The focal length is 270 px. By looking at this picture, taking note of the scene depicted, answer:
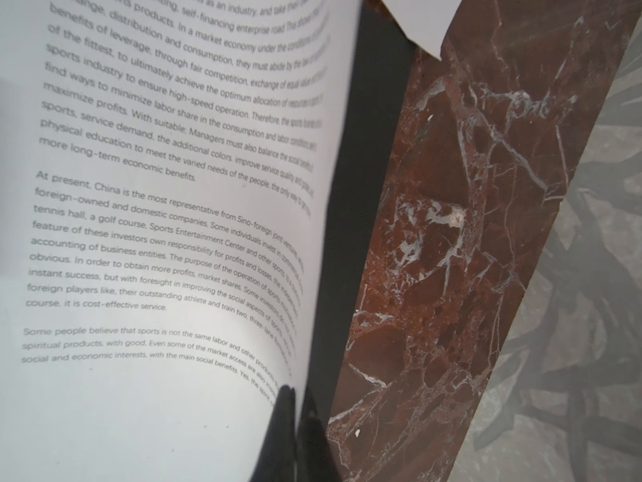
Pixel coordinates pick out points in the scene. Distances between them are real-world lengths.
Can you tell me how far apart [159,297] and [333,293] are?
11.1cm

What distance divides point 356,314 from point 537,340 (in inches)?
11.67

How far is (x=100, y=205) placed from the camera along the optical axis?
0.108 m

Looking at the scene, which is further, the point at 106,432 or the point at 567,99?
the point at 567,99

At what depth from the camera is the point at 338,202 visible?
0.179 metres

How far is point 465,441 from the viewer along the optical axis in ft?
1.302

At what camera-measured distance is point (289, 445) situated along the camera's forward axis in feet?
0.216

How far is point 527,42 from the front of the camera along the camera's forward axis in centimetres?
24.5

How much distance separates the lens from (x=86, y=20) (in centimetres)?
9.5

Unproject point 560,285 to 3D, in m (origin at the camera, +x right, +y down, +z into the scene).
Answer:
(0.291, 0.052, 0.369)

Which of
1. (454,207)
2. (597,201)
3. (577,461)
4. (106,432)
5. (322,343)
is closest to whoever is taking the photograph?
(106,432)

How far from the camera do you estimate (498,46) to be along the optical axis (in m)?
0.228

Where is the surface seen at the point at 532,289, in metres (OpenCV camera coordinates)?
(0.271, 0.059, 0.386)

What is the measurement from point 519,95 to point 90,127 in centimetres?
31.3

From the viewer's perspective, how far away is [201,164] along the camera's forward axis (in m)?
0.127

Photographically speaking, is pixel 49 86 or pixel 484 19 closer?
pixel 49 86

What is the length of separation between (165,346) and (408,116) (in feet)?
0.663

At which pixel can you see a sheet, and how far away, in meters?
[125,250], 0.117 meters
